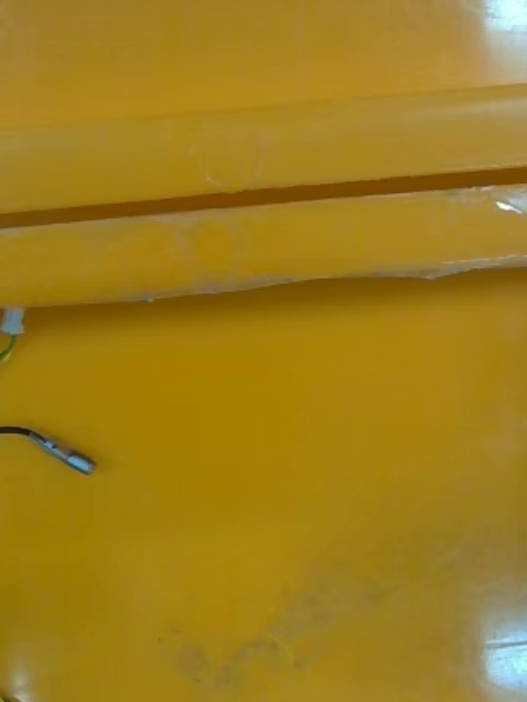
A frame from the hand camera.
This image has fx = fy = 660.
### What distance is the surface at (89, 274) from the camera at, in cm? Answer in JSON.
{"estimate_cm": 12.8}

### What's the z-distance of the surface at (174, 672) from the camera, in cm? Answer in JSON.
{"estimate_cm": 21.8}

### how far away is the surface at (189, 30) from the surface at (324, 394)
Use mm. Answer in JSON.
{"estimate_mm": 108}

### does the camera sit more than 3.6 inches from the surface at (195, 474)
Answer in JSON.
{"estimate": true}

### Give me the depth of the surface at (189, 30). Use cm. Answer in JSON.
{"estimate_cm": 18.2}

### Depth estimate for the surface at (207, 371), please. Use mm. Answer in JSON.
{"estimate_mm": 200}

